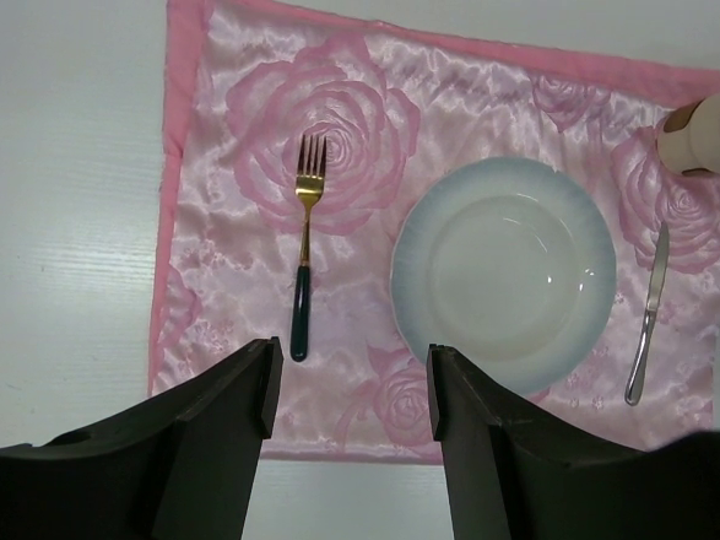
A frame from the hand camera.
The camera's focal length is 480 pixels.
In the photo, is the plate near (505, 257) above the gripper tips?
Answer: Yes
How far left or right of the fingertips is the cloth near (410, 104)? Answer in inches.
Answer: Right 1.5 inches
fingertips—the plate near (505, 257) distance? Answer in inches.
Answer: 13.0 inches
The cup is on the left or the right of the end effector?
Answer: Right
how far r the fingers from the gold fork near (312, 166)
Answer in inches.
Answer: 11.5 inches
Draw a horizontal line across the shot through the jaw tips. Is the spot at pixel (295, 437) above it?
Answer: No
